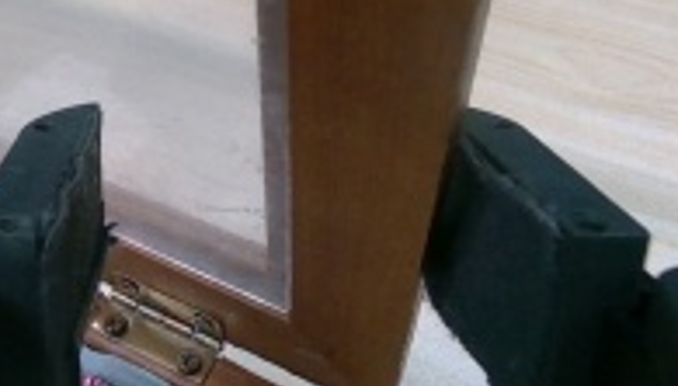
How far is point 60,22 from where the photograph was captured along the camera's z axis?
84mm

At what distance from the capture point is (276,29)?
0.236 ft

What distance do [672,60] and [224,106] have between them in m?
0.206

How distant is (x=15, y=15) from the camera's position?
0.087m

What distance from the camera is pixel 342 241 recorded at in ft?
0.293

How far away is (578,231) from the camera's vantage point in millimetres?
75

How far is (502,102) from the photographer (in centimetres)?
24.1

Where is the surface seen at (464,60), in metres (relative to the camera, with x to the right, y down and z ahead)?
(0.010, -0.011, 0.066)

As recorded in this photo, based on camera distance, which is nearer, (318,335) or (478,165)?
(478,165)

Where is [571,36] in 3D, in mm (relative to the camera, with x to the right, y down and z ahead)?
(74, -51, 258)

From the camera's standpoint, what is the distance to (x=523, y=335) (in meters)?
0.081

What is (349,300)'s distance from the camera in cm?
9.7

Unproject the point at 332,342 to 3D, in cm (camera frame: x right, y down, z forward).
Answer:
(-0.2, 2.0, 10.7)

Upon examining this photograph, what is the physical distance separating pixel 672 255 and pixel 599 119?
46 millimetres

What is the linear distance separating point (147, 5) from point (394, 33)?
2.8 centimetres

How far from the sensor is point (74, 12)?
81 millimetres

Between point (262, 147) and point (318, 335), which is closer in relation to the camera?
point (262, 147)

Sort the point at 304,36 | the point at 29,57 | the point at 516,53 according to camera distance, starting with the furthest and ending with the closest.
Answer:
the point at 516,53
the point at 29,57
the point at 304,36

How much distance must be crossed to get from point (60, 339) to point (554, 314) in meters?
0.048

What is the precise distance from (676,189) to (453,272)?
154 millimetres

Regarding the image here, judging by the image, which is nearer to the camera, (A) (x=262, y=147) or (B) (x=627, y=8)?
(A) (x=262, y=147)

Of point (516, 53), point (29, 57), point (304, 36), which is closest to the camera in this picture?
point (304, 36)
